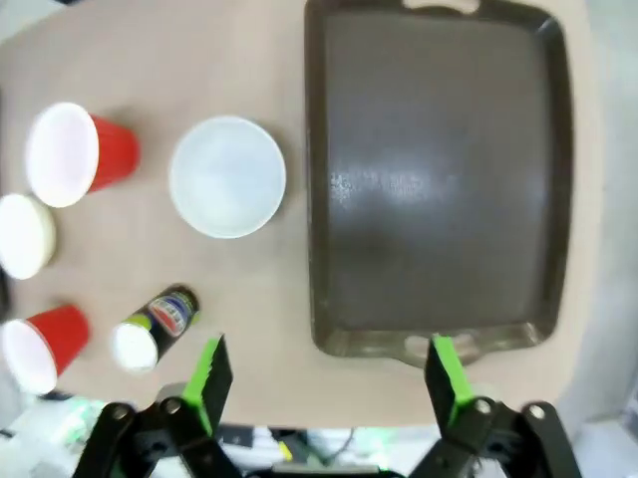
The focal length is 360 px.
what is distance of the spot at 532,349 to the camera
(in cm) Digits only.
39.6
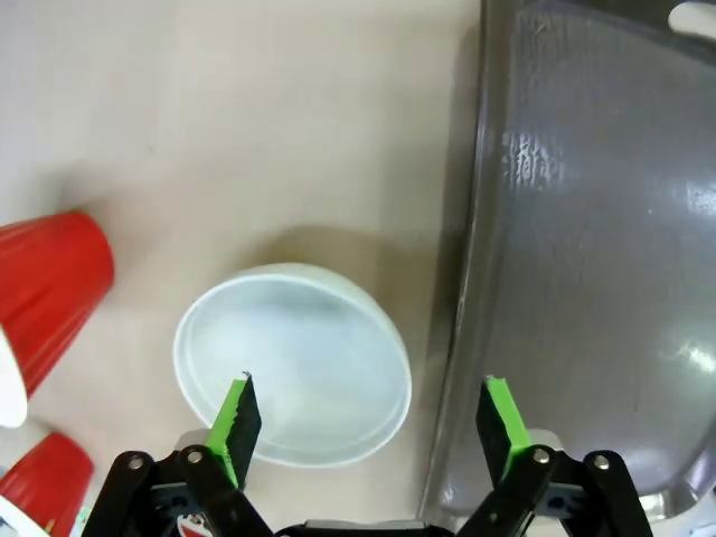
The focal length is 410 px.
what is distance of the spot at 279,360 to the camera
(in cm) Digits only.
23.6
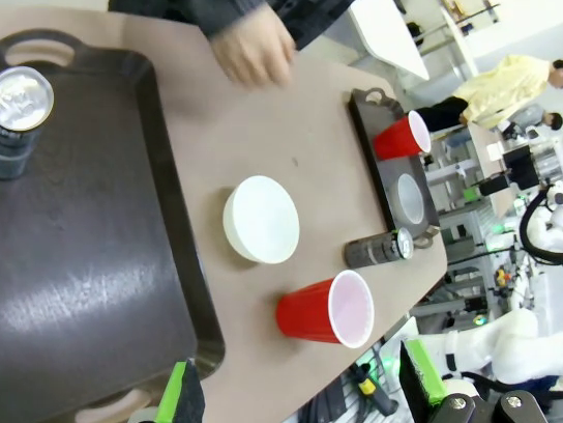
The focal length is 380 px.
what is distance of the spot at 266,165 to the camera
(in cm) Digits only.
56.2
